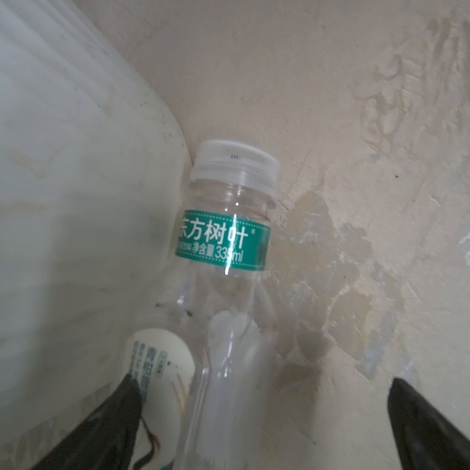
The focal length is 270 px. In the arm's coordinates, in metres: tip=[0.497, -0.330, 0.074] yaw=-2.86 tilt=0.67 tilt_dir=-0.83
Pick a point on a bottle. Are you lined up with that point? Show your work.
Bottle: at (180, 449)
Spot straight below the gripper: (294, 352)
Error right in the picture ~ -0.023 m
Error up in the picture ~ -0.013 m
Picture right, in the arm's axes = (cos(yaw), sin(yaw)) = (cos(-2.86), sin(-2.86)) = (-0.961, -0.278)
Picture up, in the arm's axes = (-sin(yaw), cos(yaw)) = (0.278, -0.961)
Move = error right * picture right + error up * picture up = -0.023 * (-0.961, -0.278) + (-0.013) * (0.278, -0.961) = (0.018, 0.019) m
Goal = tip + move = (0.497, -0.330) + (0.018, 0.019) = (0.515, -0.311) m
Length of the move = sqrt(0.018**2 + 0.019**2) = 0.026 m
Lined up (within 0.02 m)? 0.026 >= 0.02, so no
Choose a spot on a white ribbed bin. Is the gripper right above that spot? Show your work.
White ribbed bin: at (40, 159)
Spot straight below the gripper: (294, 352)
Error right in the picture ~ -0.038 m
Error up in the picture ~ 0.064 m
Picture right, in the arm's axes = (cos(yaw), sin(yaw)) = (cos(-2.86), sin(-2.86)) = (-0.961, -0.278)
Picture up, in the arm's axes = (-sin(yaw), cos(yaw)) = (0.278, -0.961)
Move = error right * picture right + error up * picture up = -0.038 * (-0.961, -0.278) + 0.064 * (0.278, -0.961) = (0.054, -0.051) m
Goal = tip + move = (0.497, -0.330) + (0.054, -0.051) = (0.551, -0.381) m
Length of the move = sqrt(0.054**2 + (-0.051)**2) = 0.074 m
Lined up (within 0.02 m)? 0.074 >= 0.02, so no
